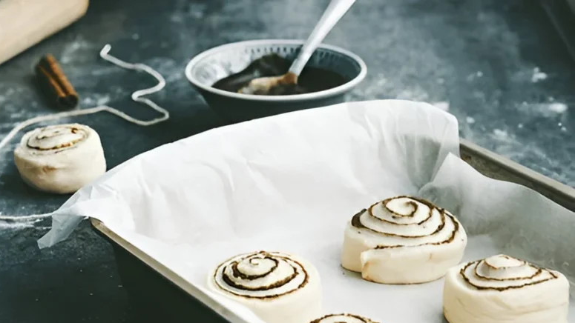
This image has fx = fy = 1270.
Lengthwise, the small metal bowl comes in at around 0.136 m.
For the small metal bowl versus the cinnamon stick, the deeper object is the cinnamon stick.
